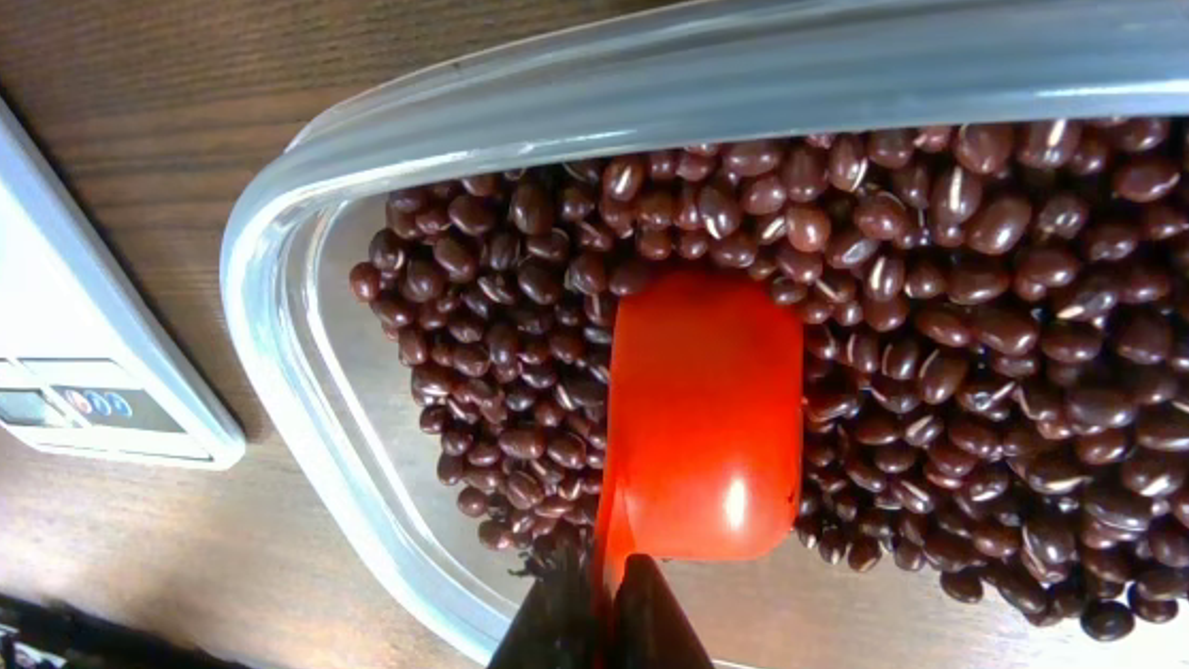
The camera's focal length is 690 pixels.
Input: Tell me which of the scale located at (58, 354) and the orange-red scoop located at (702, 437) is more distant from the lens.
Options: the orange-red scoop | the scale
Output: the scale
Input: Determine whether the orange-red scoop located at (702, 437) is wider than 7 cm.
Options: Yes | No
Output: No
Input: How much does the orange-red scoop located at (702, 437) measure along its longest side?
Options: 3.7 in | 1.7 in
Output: 1.7 in
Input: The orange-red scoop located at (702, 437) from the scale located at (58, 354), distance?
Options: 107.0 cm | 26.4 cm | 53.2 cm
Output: 26.4 cm
